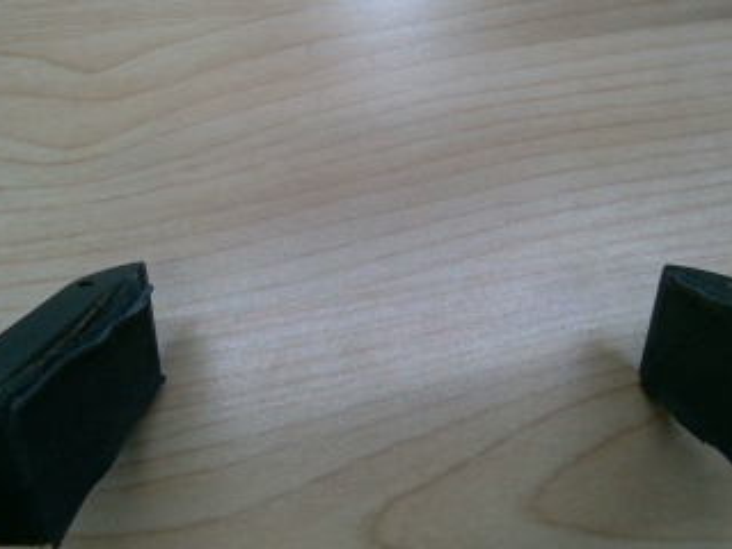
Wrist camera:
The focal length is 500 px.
Relative to the camera, is pixel <328, 53> nearer than pixel <392, 241>?
No
Give an estimate of the distance between pixel <328, 53> and pixel <58, 277>. I need it in cm. A rough figure will do.
9 centimeters
What's the depth of pixel <181, 364> in this frame (cm)? A rough figure will do.
10 centimeters
Determine whether pixel <449, 447> is positioned at a distance of less than 20 centimeters from the camera.
Yes
camera to pixel <142, 184> distance pls
I need it in cm. A rough figure will do.
11 centimeters
Find the distance between pixel <659, 220> and the camera. I need it in cm. A rough figure will do.
11 centimeters
Judging from the image, how far is pixel <449, 447> from pixel <142, 184> (cm)? A rough figure will do.
9 centimeters
